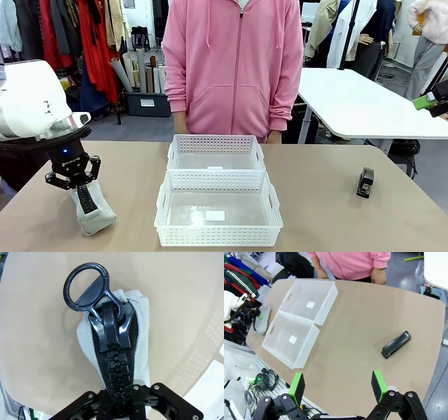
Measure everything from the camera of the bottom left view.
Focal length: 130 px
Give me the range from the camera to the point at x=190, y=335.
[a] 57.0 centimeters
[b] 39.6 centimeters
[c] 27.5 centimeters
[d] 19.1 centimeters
d
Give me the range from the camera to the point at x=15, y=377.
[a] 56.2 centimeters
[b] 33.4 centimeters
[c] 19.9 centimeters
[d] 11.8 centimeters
c
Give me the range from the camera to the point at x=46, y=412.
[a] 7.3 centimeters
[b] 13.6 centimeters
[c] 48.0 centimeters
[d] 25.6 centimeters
d
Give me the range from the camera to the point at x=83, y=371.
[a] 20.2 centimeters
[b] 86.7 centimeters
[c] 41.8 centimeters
a
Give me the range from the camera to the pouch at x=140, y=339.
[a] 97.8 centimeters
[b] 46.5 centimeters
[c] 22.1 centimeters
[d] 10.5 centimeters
d
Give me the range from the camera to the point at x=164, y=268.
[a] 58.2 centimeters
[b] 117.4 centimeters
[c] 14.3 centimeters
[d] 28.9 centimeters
c
